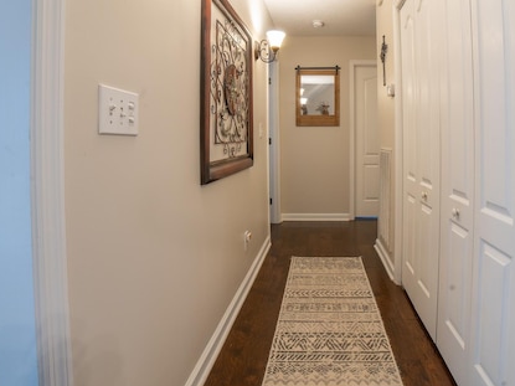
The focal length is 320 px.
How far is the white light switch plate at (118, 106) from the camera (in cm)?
87.1
